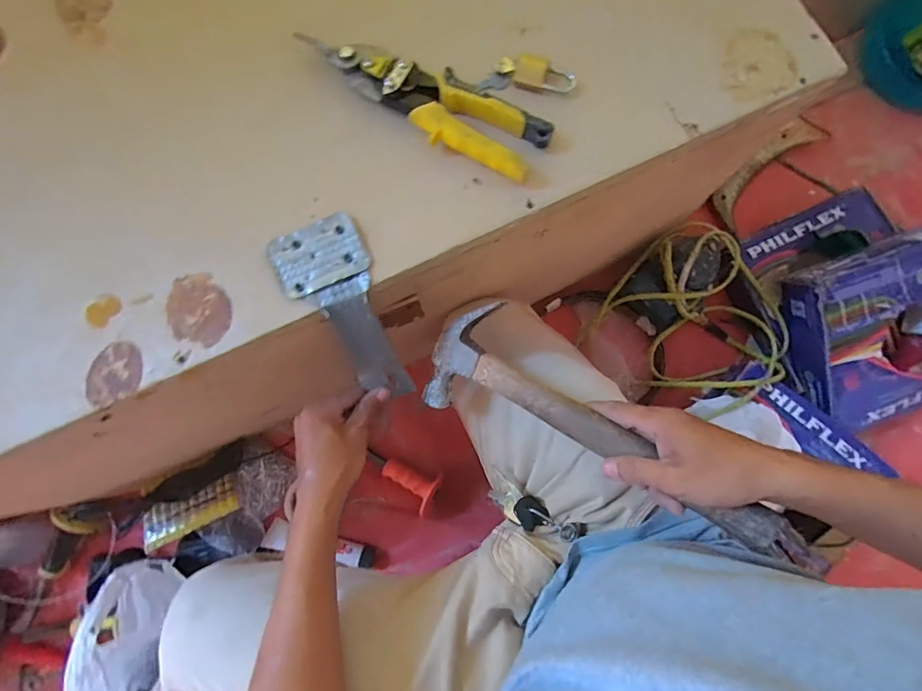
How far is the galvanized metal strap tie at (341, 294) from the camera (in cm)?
40.8
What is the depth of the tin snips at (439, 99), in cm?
39.3
